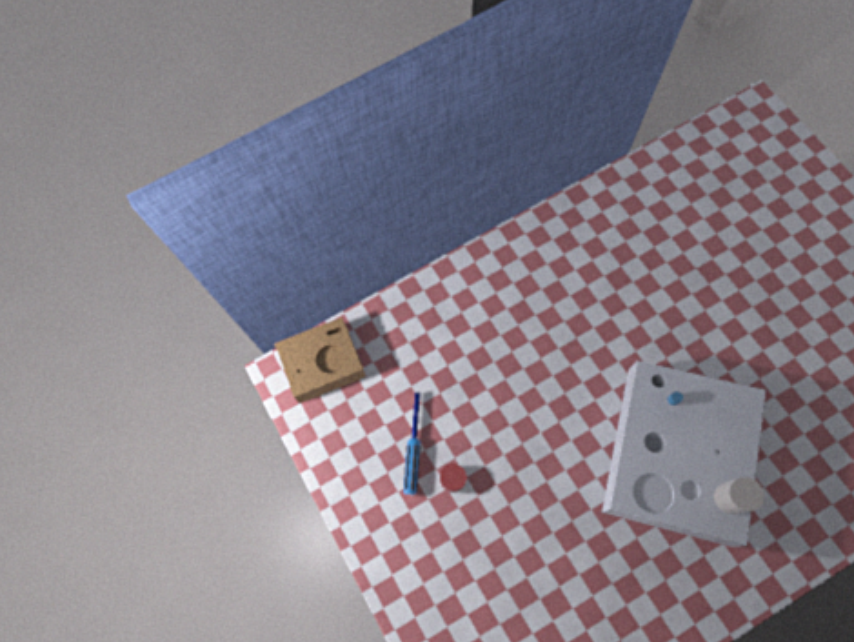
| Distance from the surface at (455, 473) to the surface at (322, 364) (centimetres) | 25.2 |
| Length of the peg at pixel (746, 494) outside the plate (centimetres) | 4.8 |
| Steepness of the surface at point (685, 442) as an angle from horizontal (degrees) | 0 |
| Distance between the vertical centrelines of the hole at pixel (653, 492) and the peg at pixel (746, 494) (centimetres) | 9.8 |
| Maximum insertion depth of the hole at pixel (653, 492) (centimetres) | 0.6 |
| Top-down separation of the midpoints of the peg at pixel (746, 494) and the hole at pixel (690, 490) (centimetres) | 5.1 |
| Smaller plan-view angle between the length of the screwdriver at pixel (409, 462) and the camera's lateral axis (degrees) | 86 |
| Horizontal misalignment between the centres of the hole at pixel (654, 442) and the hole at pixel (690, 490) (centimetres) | 7.5 |
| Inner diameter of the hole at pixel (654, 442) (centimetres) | 2.9 |
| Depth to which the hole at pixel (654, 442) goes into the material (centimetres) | 2.8 |
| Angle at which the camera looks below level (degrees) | 68 |
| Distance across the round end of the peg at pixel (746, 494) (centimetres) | 4.1 |
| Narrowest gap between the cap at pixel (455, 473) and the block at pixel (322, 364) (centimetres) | 18.1 |
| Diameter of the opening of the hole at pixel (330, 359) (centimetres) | 4.5 |
